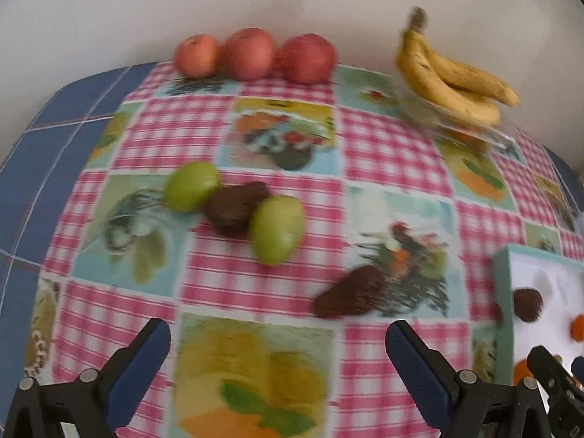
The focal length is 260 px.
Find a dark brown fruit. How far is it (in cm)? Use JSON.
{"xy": [359, 290], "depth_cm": 16.4}
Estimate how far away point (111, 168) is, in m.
0.237
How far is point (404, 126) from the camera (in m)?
0.273
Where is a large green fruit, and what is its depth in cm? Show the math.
Pixel: (276, 224)
Endpoints: (277, 195), (277, 264)
Apparent size = 264 - 195 = 69 px
True size ~ 4.9 cm
Distance = focal length * true size / apparent size = 260 * 4.9 / 69 = 18.5 cm
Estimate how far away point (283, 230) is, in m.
0.174
